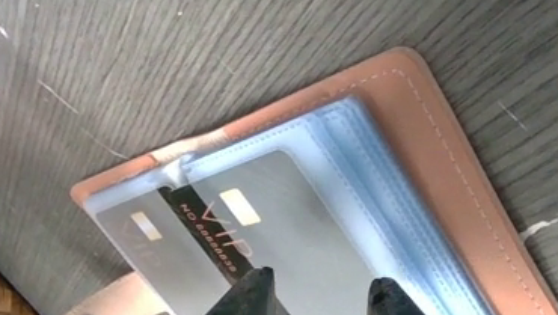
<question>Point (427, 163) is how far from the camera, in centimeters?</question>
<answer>13.7 cm</answer>
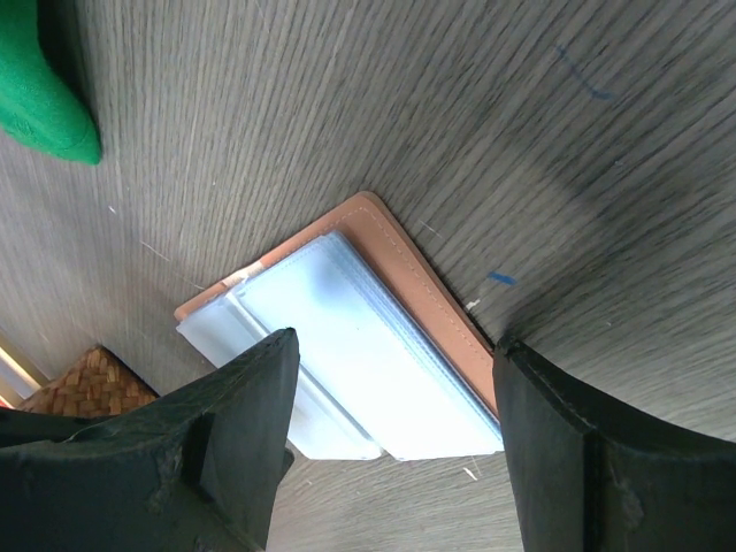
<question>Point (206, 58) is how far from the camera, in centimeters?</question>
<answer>13.7 cm</answer>
